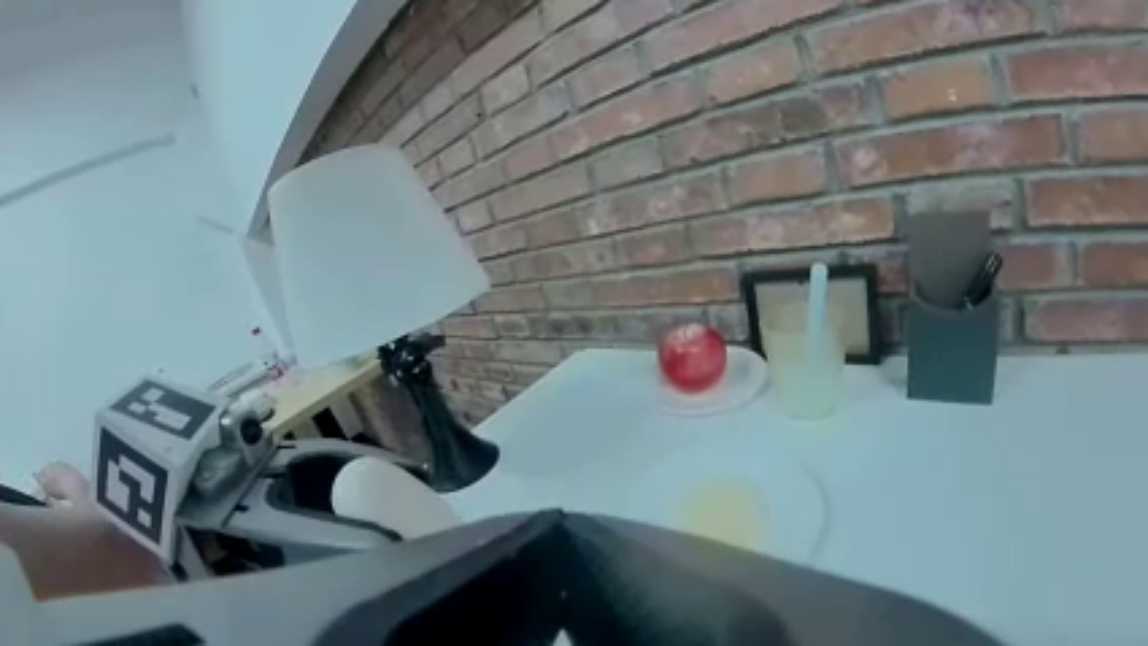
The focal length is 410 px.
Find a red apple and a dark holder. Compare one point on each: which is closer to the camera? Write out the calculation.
Red apple: pixel (687, 352), depth ≈ 41.8 cm
Dark holder: pixel (952, 341), depth ≈ 27.9 cm
Depths: 27.9 < 41.8
Answer: dark holder
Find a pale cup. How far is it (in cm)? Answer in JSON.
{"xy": [814, 366], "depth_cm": 32.2}
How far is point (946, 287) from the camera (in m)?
0.298
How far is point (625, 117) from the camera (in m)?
0.454
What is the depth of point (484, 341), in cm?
86.0
